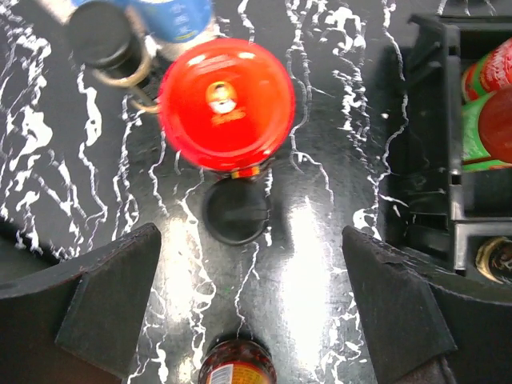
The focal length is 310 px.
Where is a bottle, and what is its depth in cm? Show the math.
Position in the image: (486, 116)
Opposite edges: (487, 94), (487, 169)
Apparent size = 169 − 94 = 75 px
Real size ≈ 5.2 cm
Distance from the camera = focal length × real size / apparent size = 310 × 5.2 / 75 = 21.5 cm
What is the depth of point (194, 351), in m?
0.281
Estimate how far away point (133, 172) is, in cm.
28.4
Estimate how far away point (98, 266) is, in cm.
9.1
